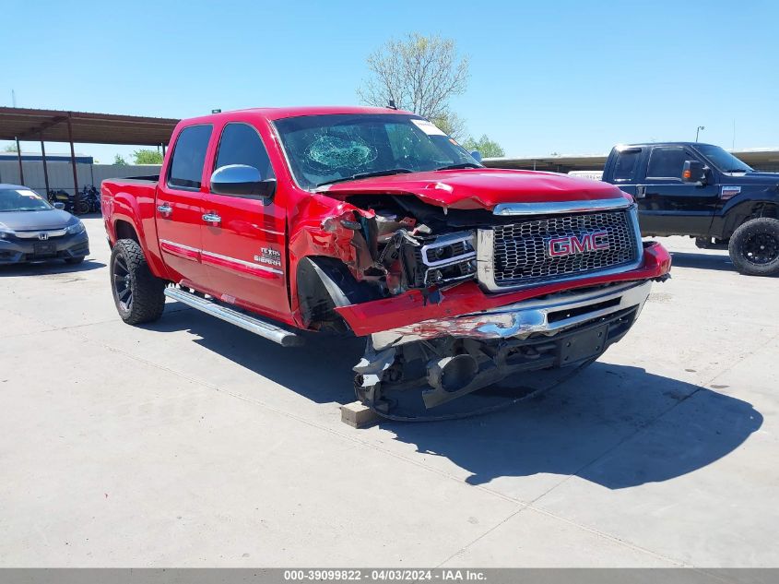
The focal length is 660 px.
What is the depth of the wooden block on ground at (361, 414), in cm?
422.3
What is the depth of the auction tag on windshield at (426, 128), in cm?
537.9
